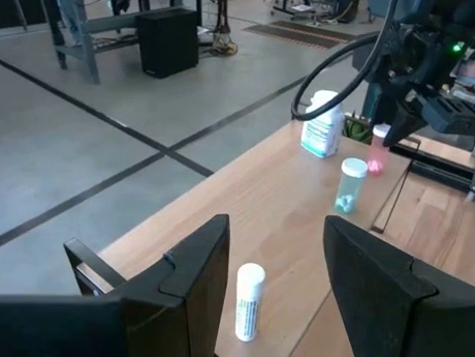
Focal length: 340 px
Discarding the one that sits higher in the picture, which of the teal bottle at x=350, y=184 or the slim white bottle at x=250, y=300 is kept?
The slim white bottle
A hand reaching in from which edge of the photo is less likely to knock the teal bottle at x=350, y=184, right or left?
Left
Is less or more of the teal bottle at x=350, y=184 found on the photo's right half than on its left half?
More
